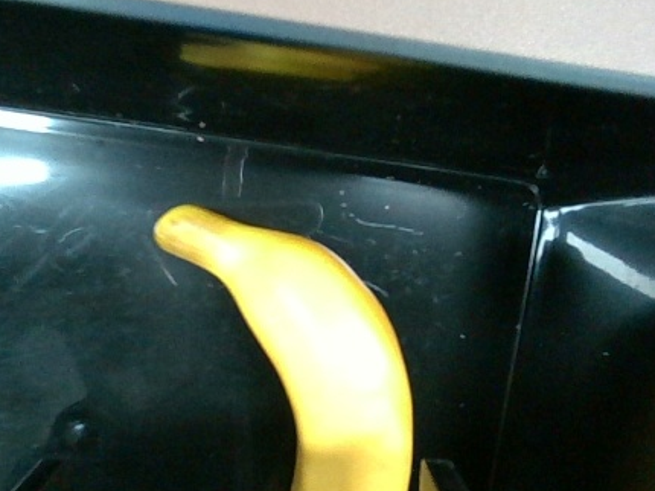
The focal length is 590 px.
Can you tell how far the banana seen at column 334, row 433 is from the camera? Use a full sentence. The camera is separated from the banana seen at column 334, row 433 by 171 millimetres.
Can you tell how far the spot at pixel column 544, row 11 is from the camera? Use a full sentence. The camera is separated from the spot at pixel column 544, row 11 by 209 millimetres.
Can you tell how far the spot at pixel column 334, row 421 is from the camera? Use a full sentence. The camera is separated from the spot at pixel column 334, row 421 by 171 millimetres.
